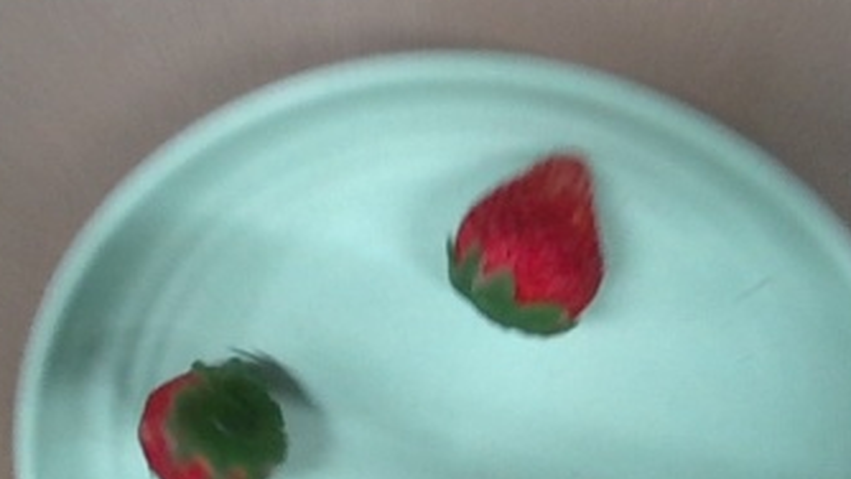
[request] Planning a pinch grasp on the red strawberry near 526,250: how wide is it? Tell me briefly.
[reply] Around 2.9 cm across.
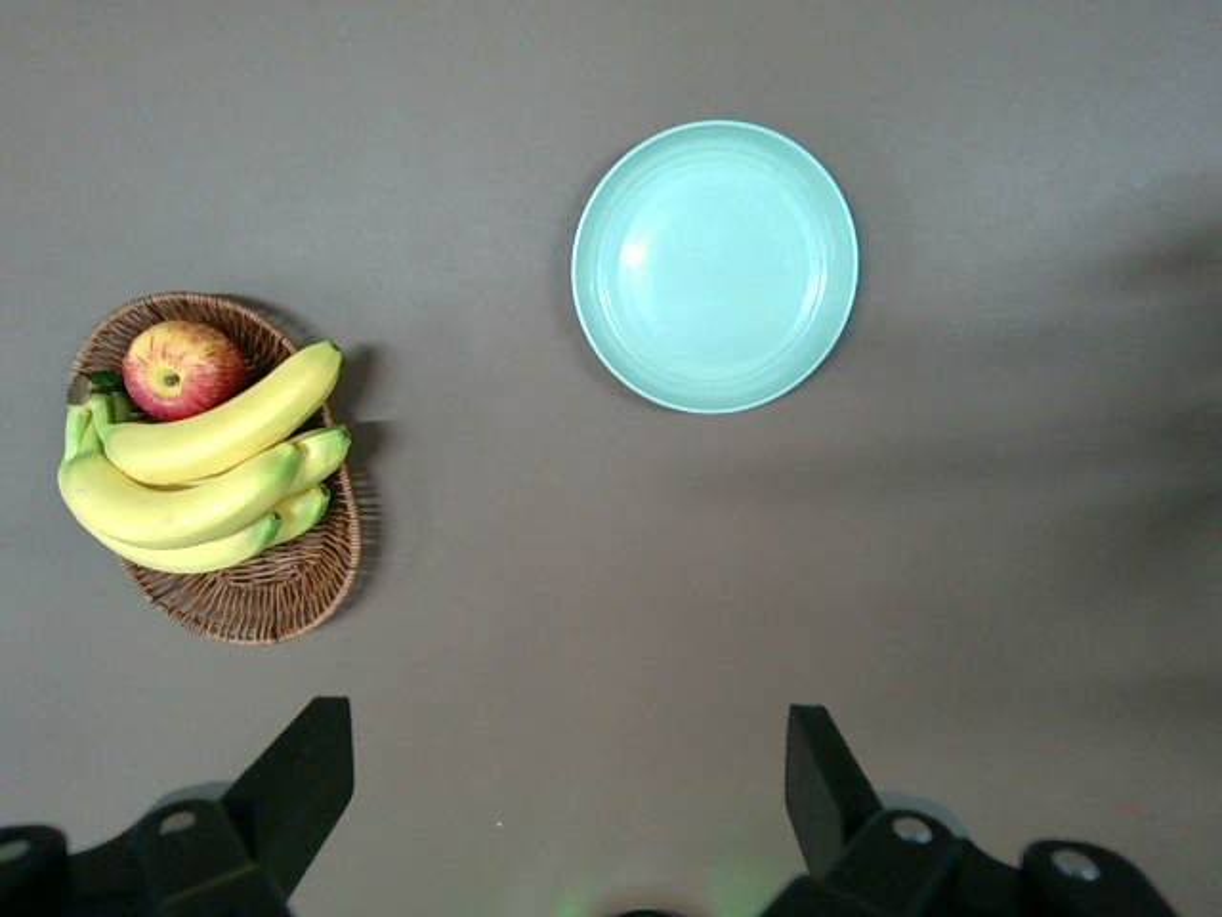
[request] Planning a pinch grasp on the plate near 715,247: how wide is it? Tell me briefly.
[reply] Around 19.9 cm across.
